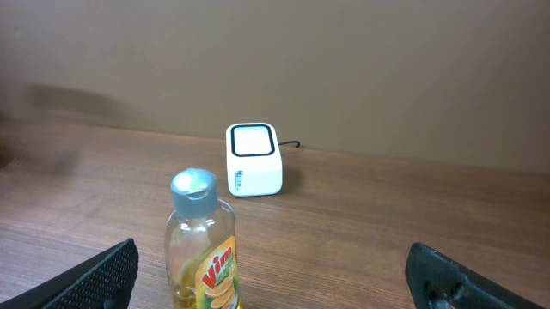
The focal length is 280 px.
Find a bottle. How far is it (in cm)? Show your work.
Pixel: (199, 240)
Endpoints: (165, 242), (234, 237)
Apparent size = √((234 - 165)² + (242 - 237)²) = 69 px
Real size ≈ 5.2 cm
Depth = focal length × real size / apparent size = 280 × 5.2 / 69 = 21.1 cm
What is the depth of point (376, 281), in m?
0.31
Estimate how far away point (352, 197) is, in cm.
46.3
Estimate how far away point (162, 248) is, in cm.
35.7
